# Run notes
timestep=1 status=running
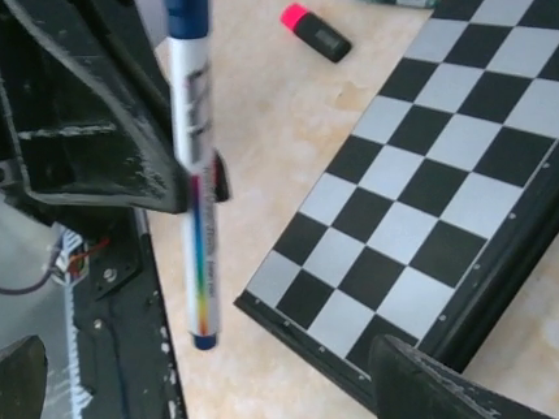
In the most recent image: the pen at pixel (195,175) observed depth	6.1 inches
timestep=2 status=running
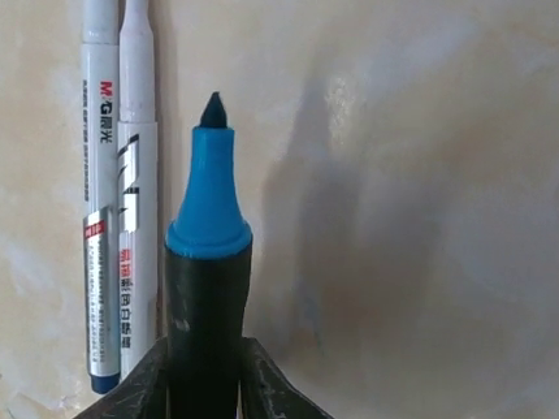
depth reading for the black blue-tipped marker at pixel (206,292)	4.1 inches
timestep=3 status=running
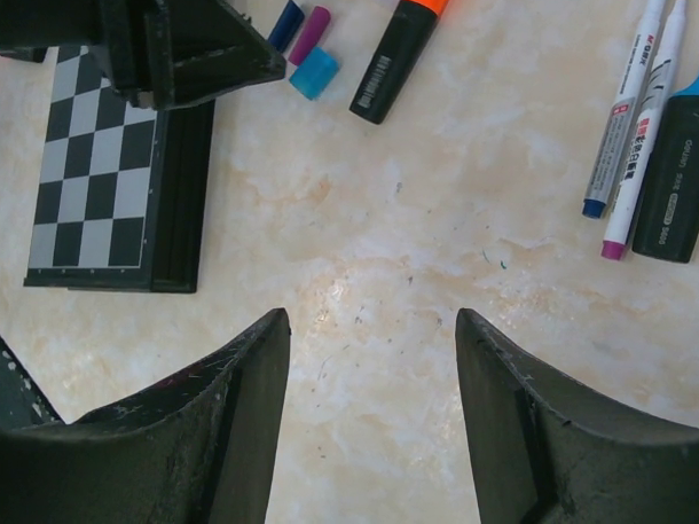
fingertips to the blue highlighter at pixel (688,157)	6.5 inches
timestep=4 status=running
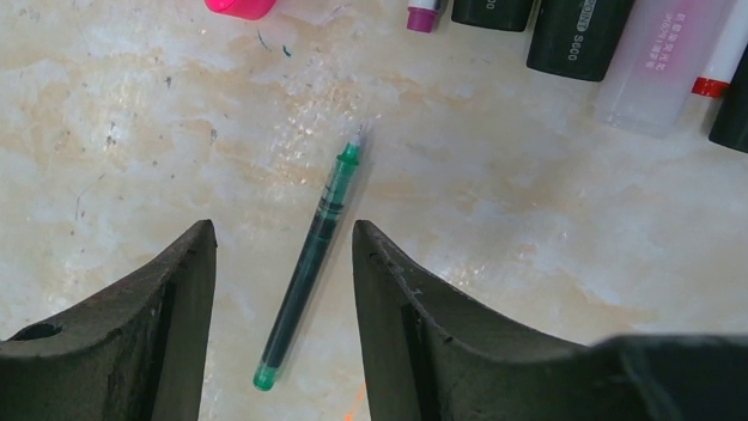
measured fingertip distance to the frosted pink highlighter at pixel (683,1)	5.3 inches
